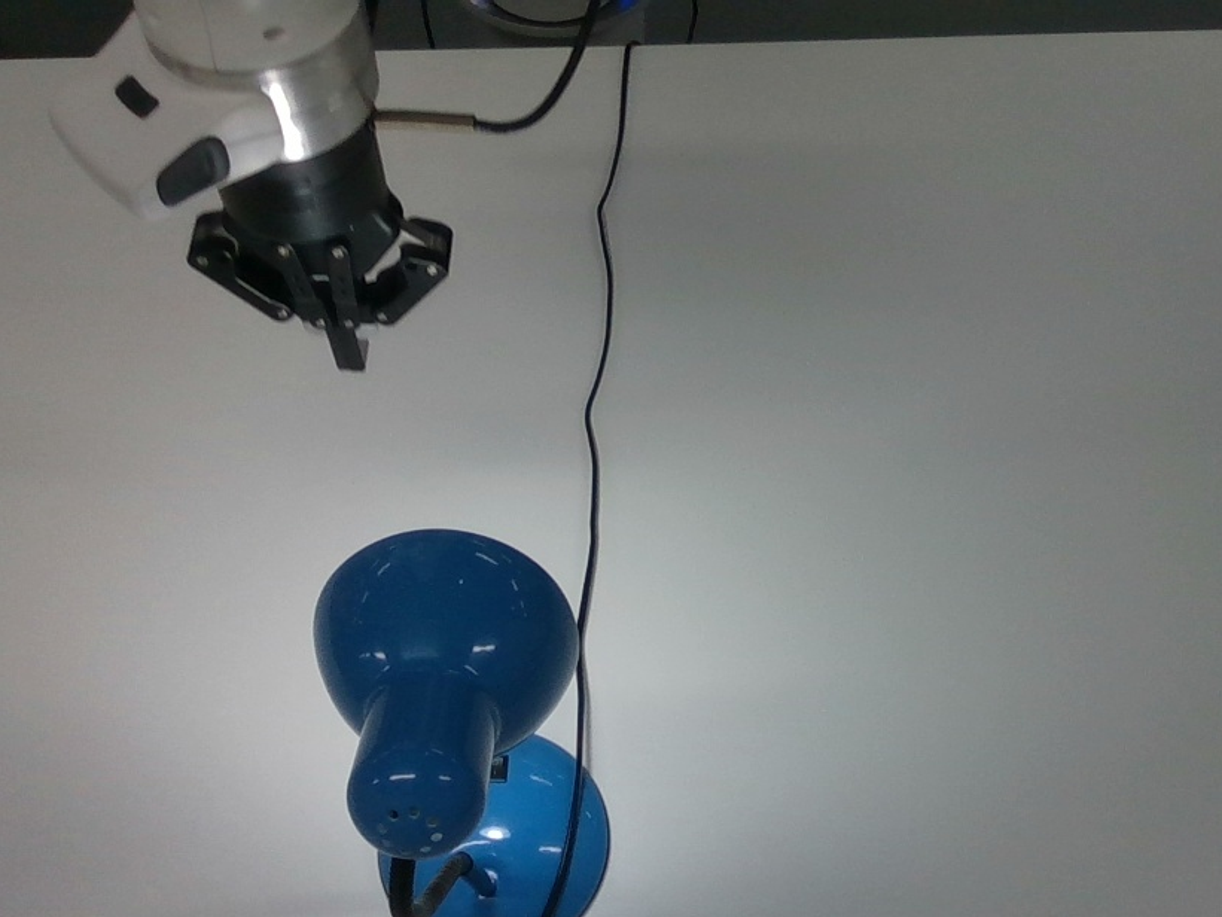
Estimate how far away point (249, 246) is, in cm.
63.9
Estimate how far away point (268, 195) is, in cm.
57.3
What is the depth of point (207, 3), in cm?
48.3
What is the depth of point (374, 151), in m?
0.594
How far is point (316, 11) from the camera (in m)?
0.503
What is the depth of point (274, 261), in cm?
63.5
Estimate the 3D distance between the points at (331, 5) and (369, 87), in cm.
5.0
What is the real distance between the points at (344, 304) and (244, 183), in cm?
11.0
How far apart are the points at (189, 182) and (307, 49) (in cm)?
7.1
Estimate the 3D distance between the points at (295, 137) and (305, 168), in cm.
2.5
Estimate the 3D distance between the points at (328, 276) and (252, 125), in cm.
13.7
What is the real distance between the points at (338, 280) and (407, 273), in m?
0.033
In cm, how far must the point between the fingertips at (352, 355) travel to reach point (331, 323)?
3.7
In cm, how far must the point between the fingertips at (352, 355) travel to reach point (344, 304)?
5.9
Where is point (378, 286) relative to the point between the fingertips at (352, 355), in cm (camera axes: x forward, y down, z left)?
-4.5, -2.9, -2.4
